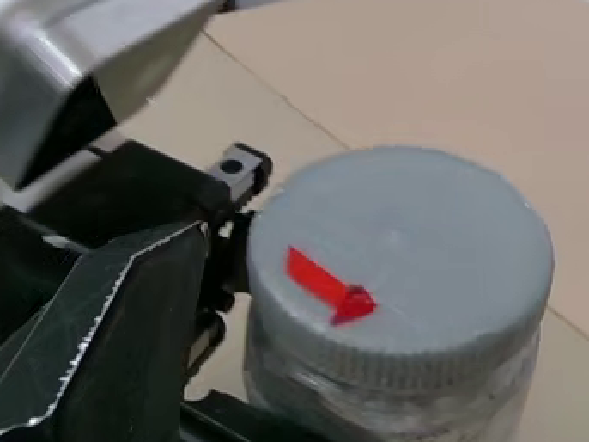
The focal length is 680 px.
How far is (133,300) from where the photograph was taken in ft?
0.248

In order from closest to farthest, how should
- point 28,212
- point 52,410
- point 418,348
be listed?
point 52,410 < point 418,348 < point 28,212

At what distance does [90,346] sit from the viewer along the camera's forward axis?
67mm

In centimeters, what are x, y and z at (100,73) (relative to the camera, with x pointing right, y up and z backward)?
(-3.1, 2.4, -11.0)

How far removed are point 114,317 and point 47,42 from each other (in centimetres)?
5.3

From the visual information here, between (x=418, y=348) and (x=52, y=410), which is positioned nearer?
(x=52, y=410)

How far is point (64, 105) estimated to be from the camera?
4.32 inches

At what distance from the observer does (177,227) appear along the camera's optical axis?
9.3 cm

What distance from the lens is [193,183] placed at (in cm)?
16.8

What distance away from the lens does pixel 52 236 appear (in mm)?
150

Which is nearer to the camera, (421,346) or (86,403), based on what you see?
(86,403)

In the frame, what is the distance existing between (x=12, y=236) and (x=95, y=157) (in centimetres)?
2.9

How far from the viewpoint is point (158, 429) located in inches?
3.27

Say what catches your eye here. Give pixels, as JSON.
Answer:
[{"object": "grey lid", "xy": [397, 262]}]

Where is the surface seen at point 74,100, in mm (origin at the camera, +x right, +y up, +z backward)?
(-35, 19, -111)

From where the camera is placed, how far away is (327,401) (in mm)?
113
